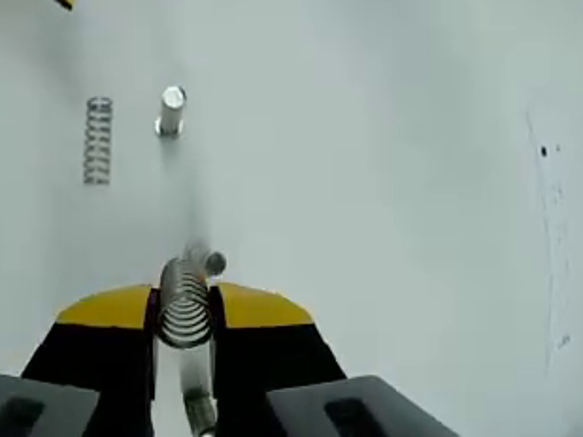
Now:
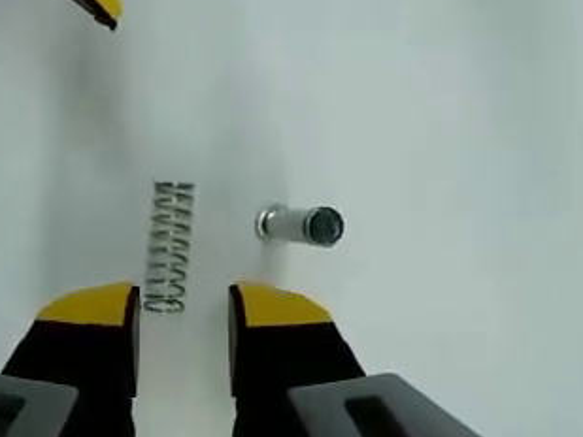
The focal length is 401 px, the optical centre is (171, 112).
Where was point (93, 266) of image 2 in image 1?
[58, 163]
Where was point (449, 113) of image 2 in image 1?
[314, 57]
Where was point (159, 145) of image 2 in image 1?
[100, 83]
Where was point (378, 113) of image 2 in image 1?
[252, 58]
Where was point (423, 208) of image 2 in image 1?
[293, 121]
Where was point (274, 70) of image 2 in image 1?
[176, 33]
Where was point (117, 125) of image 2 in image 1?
[73, 71]
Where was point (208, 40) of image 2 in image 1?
[131, 16]
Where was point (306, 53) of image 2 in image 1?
[199, 21]
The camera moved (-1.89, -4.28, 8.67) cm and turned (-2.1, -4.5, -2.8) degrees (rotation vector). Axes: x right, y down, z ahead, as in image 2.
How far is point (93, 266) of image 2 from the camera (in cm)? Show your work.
Same point in image 1: (58, 163)
Lens distortion: too large to triangulate
Depth ~ 15.0 cm
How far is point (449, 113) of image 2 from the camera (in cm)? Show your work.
Same point in image 1: (314, 57)
Lens distortion: too large to triangulate
Depth ~ 16.7 cm
